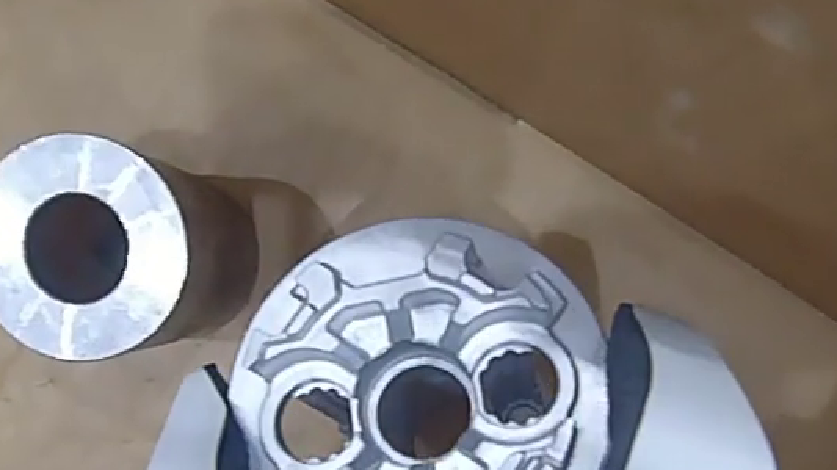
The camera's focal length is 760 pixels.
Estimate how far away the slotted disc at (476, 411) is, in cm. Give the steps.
Physical size ≈ 5.4 cm
Edges: (236, 425), (607, 404)
Size in pixels = √((607 − 236)² + (425 − 404)²) = 372 px
Distance from the camera = focal length × physical size ÷ size in pixels = 760 × 5.4 ÷ 372 = 11.0 cm
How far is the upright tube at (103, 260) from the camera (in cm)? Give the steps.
Physical size ≈ 3.7 cm
Edges: (63, 359), (147, 158)
Size in pixels = √((147 − 63)² + (359 − 158)²) = 218 px
Distance from the camera = focal length × physical size ÷ size in pixels = 760 × 3.7 ÷ 218 = 12.9 cm
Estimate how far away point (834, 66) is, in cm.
7.9
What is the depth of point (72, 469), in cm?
18.5
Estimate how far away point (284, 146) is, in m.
0.17
